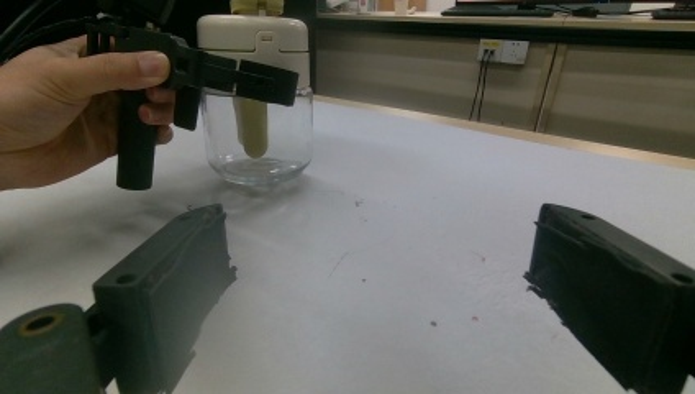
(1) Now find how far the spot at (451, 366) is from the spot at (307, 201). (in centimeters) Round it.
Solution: approximately 17 centimeters
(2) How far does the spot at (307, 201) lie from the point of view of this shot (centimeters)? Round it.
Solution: approximately 29 centimeters
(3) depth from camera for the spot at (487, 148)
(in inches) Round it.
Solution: approximately 15 inches
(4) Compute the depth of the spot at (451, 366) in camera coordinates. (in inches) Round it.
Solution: approximately 6 inches
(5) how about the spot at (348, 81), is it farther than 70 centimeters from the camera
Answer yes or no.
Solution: yes
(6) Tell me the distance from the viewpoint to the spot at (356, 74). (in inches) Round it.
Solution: approximately 67 inches
